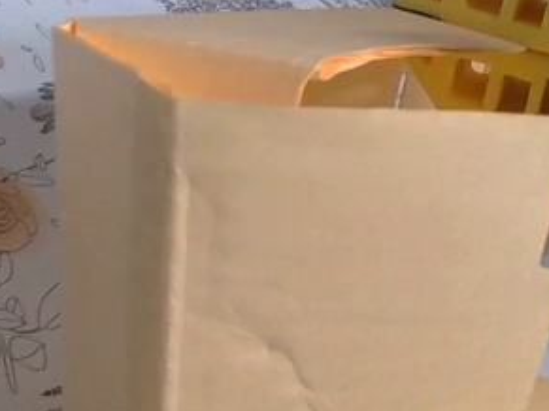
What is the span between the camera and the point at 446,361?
0.080m

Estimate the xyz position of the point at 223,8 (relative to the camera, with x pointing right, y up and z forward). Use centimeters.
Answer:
(-2.5, 9.5, 37.0)

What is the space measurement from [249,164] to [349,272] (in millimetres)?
15

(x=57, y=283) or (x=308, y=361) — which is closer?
(x=308, y=361)

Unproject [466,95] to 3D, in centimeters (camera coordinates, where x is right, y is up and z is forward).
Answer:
(4.8, 2.7, 19.6)

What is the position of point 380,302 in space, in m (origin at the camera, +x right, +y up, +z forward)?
(0.011, -0.010, 0.075)

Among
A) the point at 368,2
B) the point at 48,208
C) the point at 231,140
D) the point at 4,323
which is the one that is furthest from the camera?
the point at 368,2

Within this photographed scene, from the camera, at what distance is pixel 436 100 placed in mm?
200

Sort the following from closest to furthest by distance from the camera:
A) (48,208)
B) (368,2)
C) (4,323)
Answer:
1. (4,323)
2. (48,208)
3. (368,2)

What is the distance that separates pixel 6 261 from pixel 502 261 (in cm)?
13.2

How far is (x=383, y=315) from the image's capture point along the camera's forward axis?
0.076 meters

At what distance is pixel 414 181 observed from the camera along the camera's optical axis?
7.2 cm

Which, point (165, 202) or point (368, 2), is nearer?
point (165, 202)

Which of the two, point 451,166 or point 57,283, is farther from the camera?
point 57,283

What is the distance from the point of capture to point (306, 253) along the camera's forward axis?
0.071 m

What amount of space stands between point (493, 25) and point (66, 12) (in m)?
0.159

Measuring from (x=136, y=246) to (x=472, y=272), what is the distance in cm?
3.4

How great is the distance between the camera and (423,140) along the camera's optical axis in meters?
0.071

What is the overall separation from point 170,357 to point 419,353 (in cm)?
2.7

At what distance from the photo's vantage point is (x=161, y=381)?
0.070 meters

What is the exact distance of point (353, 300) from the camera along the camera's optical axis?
0.243 ft

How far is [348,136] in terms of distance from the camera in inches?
2.69
